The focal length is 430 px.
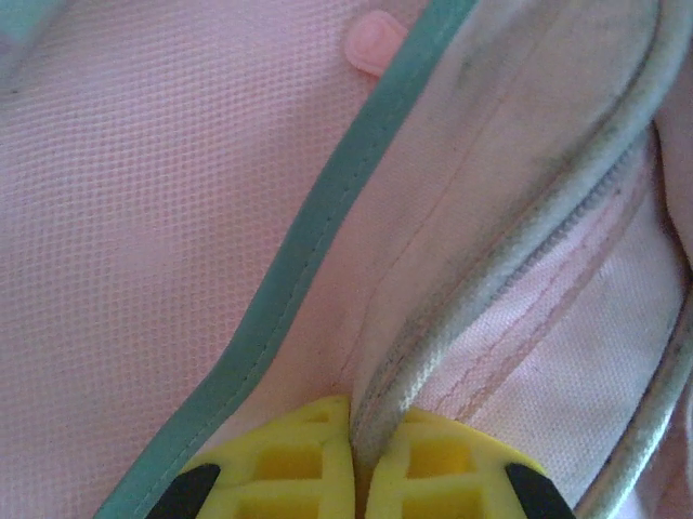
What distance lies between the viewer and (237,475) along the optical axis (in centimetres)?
6.3

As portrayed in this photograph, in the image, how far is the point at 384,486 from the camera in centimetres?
5.9

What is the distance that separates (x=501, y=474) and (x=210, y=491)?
4.1 cm

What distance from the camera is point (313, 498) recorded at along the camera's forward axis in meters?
0.06

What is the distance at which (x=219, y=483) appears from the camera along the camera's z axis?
61 mm

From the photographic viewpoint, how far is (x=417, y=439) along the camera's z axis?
6.9 cm

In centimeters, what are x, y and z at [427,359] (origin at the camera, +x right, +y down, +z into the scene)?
(1.4, 1.6, 7.2)

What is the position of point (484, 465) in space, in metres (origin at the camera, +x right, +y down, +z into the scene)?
(0.021, 0.030, 0.063)

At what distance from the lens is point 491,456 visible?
64 mm

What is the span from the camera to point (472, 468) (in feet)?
0.21

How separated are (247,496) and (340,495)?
13 mm

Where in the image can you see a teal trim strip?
[315, 249]

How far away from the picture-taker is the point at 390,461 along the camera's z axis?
6.5cm
